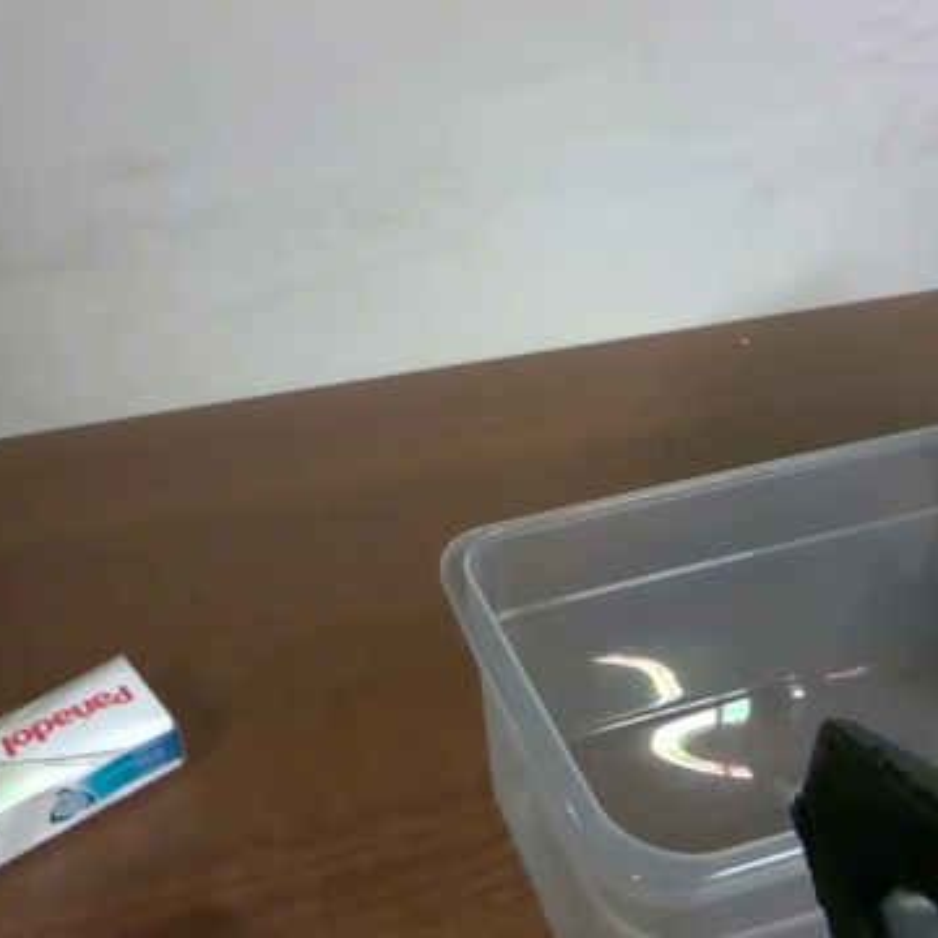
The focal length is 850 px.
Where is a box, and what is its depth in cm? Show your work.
Position in the image: (89, 743)
Edges: (31, 704), (90, 814)
Apparent span = sqrt((90 - 31)^2 + (814 - 704)^2) = 125 px
Real span: about 4.6 cm
Depth = focal length * real span / apparent span = 850 * 4.6 / 125 = 31.3 cm
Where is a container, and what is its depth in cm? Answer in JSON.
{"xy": [715, 611], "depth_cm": 30.1}
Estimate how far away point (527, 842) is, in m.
0.27
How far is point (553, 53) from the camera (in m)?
0.55
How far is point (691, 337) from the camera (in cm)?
64.8
